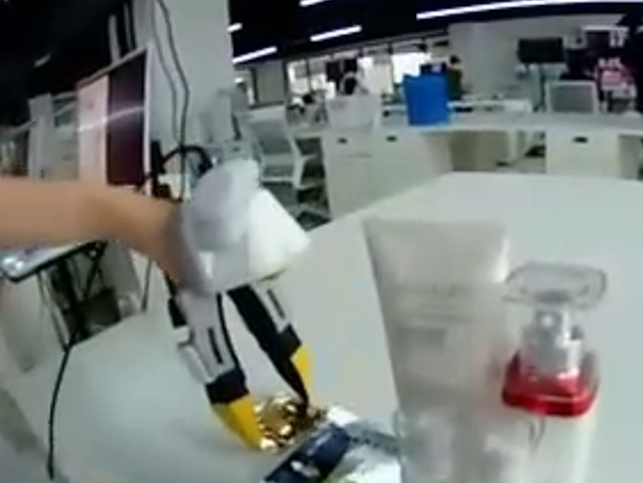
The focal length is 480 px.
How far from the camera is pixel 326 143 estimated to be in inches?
127.61

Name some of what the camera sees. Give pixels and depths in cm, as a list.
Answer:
- tube (438, 330): 18.4 cm

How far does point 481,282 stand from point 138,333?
1.750 feet

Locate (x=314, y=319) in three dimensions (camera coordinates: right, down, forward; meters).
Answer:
(-0.009, 0.089, 0.549)

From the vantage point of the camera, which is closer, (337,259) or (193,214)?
(193,214)

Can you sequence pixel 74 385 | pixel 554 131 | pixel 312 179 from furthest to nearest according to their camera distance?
pixel 312 179, pixel 554 131, pixel 74 385

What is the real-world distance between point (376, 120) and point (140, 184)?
267.7cm

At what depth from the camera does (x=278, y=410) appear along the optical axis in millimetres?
384

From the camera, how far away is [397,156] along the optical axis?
2.939m

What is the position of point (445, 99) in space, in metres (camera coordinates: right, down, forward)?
(0.774, -0.935, 2.964)

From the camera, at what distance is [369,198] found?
10.305ft

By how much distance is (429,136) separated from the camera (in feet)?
9.400

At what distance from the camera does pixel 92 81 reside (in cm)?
82.2

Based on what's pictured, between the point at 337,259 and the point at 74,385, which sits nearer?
the point at 74,385

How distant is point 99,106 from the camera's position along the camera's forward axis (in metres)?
0.802

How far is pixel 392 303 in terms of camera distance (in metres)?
0.195

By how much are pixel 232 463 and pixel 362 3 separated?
555.3 cm

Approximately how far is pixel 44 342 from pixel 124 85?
0.864 metres
